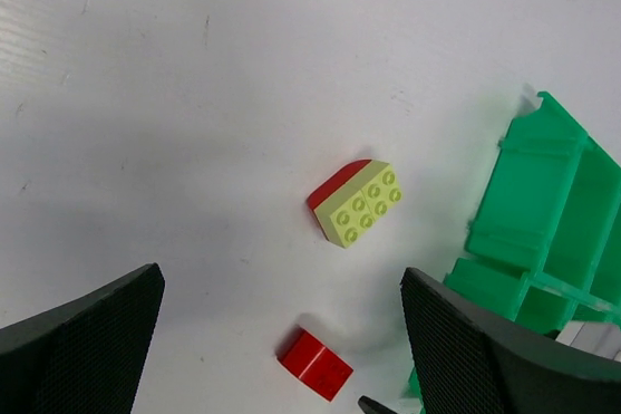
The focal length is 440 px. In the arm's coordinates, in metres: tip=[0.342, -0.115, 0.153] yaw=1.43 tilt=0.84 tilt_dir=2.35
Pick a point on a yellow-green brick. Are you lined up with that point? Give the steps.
Yellow-green brick: pixel (360, 203)
Going straight down, the gripper lands at: (157, 200)
Error right in the image ≈ 0.131 m
Error up in the image ≈ -0.010 m
Image right, in the arm's axes = (cos(yaw), sin(yaw)) = (cos(1.43), sin(1.43)) = (0.140, 0.990)
Image up, in the arm's axes = (-sin(yaw), cos(yaw)) = (-0.990, 0.140)
Move = error right × image right + error up × image up = 0.131 × (0.140, 0.990) + (-0.010) × (-0.990, 0.140) = (0.028, 0.128) m
Goal = tip + move = (0.342, -0.115) + (0.028, 0.128) = (0.370, 0.013) m
Length of the move = √(0.028² + 0.128²) = 0.131 m
Lined up (within 0.02 m)? 0.131 ≥ 0.02, so no
